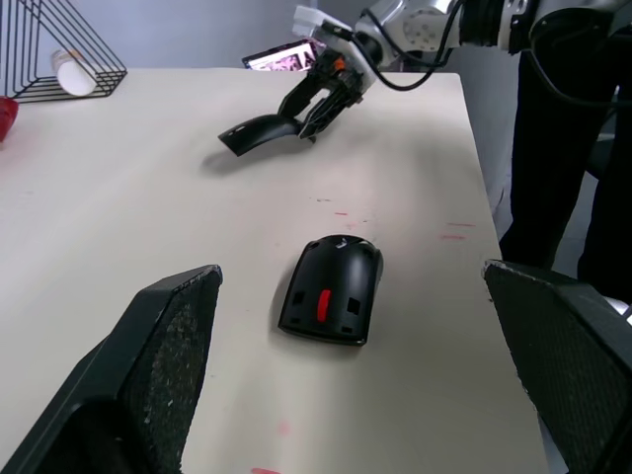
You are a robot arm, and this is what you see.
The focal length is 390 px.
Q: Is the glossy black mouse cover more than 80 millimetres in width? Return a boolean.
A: False
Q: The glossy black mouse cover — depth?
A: Approximately 239 millimetres
